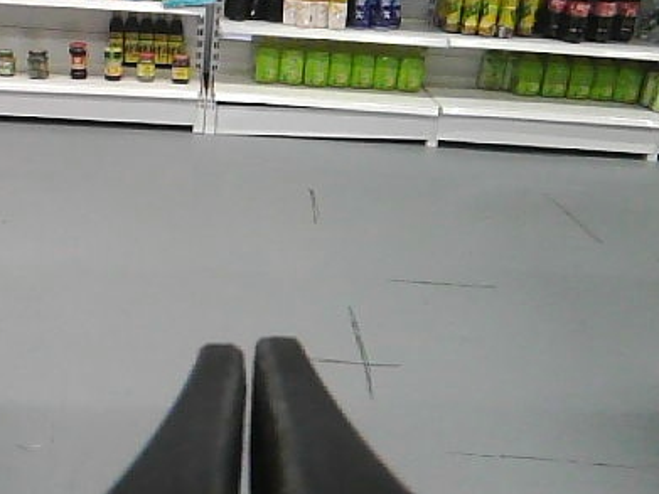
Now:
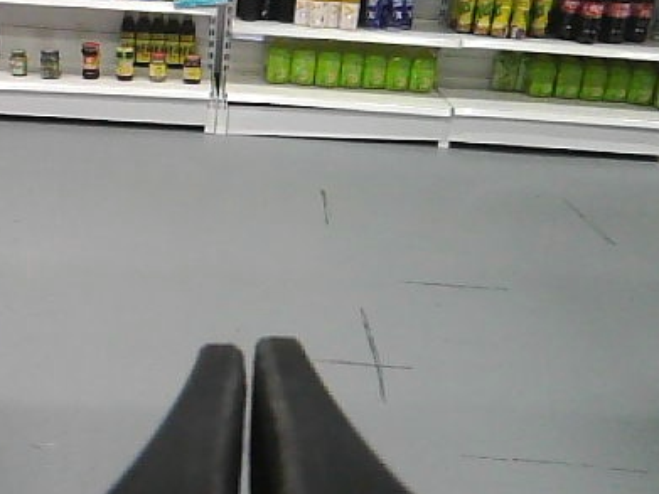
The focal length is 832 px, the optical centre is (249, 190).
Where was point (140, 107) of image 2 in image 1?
[128, 107]
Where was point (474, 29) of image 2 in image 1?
[461, 28]
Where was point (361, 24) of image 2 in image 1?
[349, 23]
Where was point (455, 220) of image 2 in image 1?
[443, 218]
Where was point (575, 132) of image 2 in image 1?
[562, 131]
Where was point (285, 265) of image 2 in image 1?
[274, 264]
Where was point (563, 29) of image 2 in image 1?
[550, 28]
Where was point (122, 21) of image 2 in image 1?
[110, 21]
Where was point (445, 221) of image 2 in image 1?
[433, 220]
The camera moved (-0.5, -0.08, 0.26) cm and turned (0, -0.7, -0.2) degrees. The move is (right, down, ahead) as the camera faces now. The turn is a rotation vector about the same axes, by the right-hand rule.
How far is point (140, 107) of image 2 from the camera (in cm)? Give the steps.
Same point in image 1: (128, 107)
Lens distortion: small
Without the rotation = (128, 107) rotated by (0, 0.7, 0.2) degrees = (139, 107)
Disparity in x = 139 - 140 = -1 px, too small to triangulate
Depth ≈ 318.5 cm
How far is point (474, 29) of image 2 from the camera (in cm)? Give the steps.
Same point in image 1: (461, 28)
Lens distortion: small
Without the rotation = (461, 28) rotated by (0, 0.7, 0.2) degrees = (472, 28)
Disparity in x = 472 - 474 = -2 px, too small to triangulate
Depth ≈ 327.7 cm
